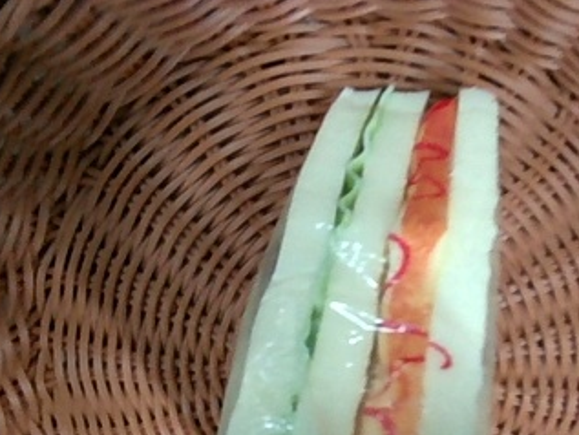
measured depth of the surface at (167,21): 210 millimeters
distance camera to the surface at (415,86): 216 millimeters
distance camera to the surface at (6,83): 201 millimeters
the surface at (11,0) depth: 187 millimeters
depth of the surface at (472,90): 197 millimeters
the surface at (570,0) range from camera: 188 millimeters
